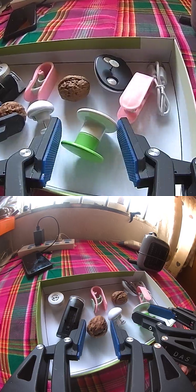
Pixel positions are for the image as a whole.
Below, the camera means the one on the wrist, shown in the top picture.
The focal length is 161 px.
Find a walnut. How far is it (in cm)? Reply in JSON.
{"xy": [73, 87], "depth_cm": 14.3}
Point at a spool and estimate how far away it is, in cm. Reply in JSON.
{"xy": [88, 135], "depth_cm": 10.8}
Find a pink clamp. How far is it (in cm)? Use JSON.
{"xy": [134, 98], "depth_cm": 12.2}
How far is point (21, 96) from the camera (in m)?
0.178
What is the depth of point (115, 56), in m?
0.168
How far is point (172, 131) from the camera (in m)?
0.119
